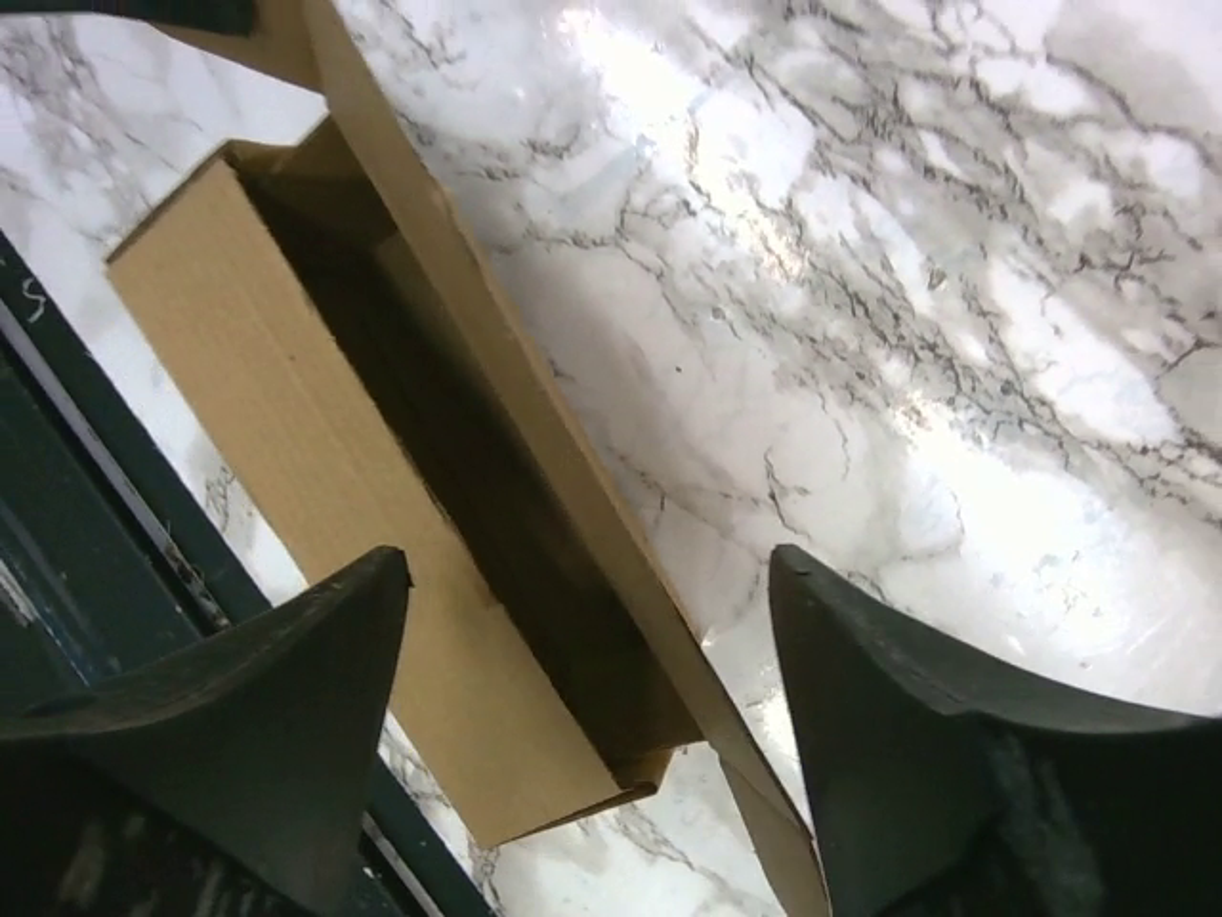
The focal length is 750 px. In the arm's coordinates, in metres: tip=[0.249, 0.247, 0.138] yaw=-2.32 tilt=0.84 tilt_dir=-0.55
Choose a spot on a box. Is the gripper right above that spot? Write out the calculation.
Box: pixel (327, 461)
Where the gripper would land: (672, 501)
Offset right in the image ≈ -0.067 m
Offset up in the image ≈ 0.019 m
Image right, in the arm's axes = (cos(yaw), sin(yaw)) = (cos(-2.32), sin(-2.32)) = (-0.681, -0.732)
Image up, in the arm's axes = (-sin(yaw), cos(yaw)) = (0.732, -0.681)
Move = offset right * image right + offset up * image up = -0.067 * (-0.681, -0.732) + 0.019 * (0.732, -0.681) = (0.060, 0.036) m
Goal = tip + move = (0.249, 0.247) + (0.060, 0.036) = (0.309, 0.283) m
Length of the move = sqrt(0.060^2 + 0.036^2) = 0.070 m
Lined up (within 0.02 m)? 0.070 >= 0.02, so no
